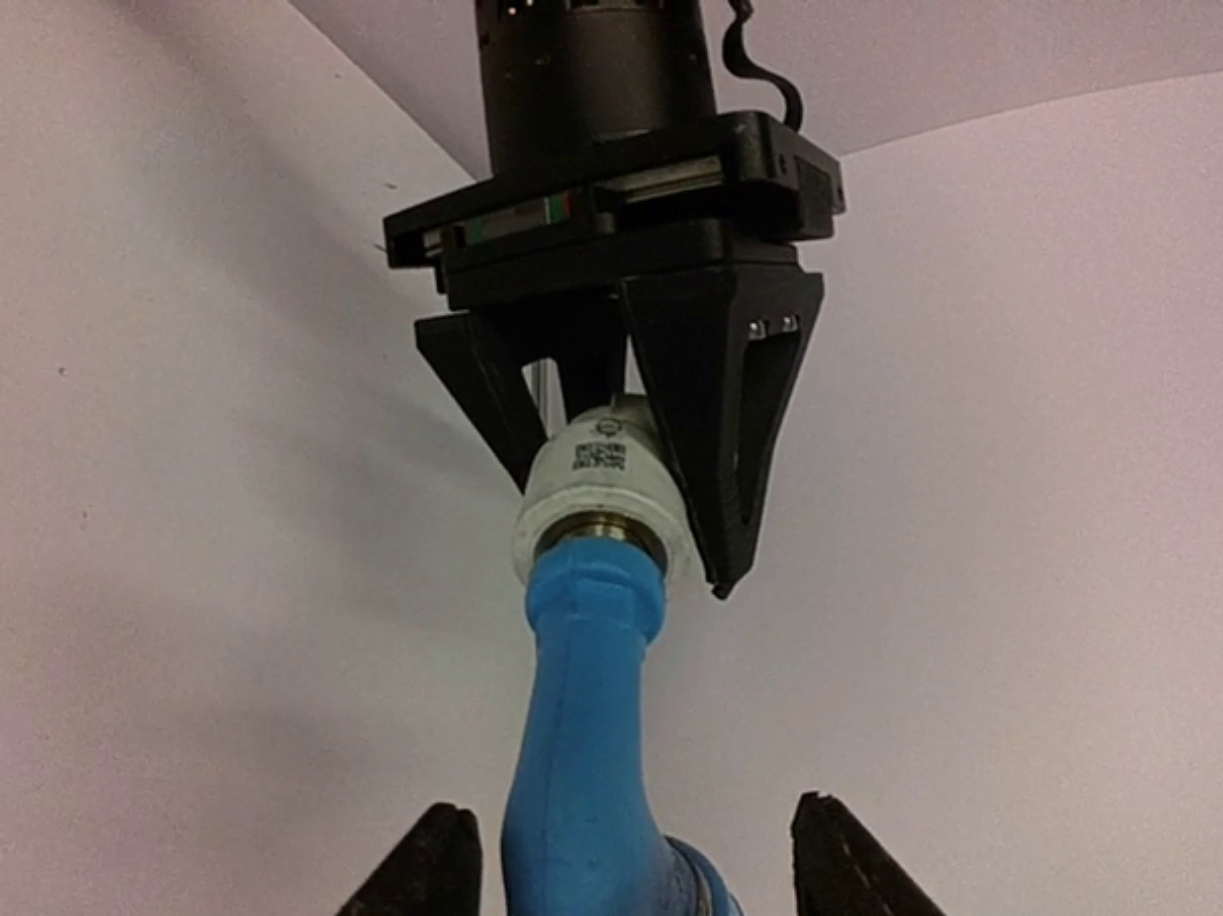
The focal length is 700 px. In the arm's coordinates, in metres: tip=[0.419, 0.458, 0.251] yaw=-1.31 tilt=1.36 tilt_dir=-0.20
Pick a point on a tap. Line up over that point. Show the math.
Tap: at (581, 751)
Going straight down, the gripper lands at: (46, 785)
Offset right in the picture: about -0.011 m (as if seen from straight overhead; perspective puts the point's pixel right of the landing spot)
Offset up in the picture: about 0.011 m
Picture right, in the arm's axes = (cos(yaw), sin(yaw)) = (cos(-1.31), sin(-1.31)) = (0.258, -0.966)
Picture up, in the arm's axes = (-sin(yaw), cos(yaw)) = (0.966, 0.258)
Move = offset right * picture right + offset up * picture up = -0.011 * (0.258, -0.966) + 0.011 * (0.966, 0.258) = (0.008, 0.013) m
Goal = tip + move = (0.419, 0.458) + (0.008, 0.013) = (0.427, 0.471) m
Distance to move = sqrt(0.008^2 + 0.013^2) = 0.015 m
Lined up to begin with (within 0.02 m)? 0.015 < 0.02, so yes
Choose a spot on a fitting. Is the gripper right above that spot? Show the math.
Fitting: at (601, 486)
Going straight down, the gripper lands at: (46, 785)
Offset right in the picture: about 0.001 m
Offset up in the picture: about 0.066 m
Picture right, in the arm's axes = (cos(yaw), sin(yaw)) = (cos(-1.31), sin(-1.31)) = (0.258, -0.966)
Picture up, in the arm's axes = (-sin(yaw), cos(yaw)) = (0.966, 0.258)
Move = offset right * picture right + offset up * picture up = 0.001 * (0.258, -0.966) + 0.066 * (0.966, 0.258) = (0.064, 0.016) m
Goal = tip + move = (0.419, 0.458) + (0.064, 0.016) = (0.483, 0.474) m
Distance to move = sqrt(0.064^2 + 0.016^2) = 0.066 m
Lined up (within 0.02 m)? 0.066 >= 0.02, so no
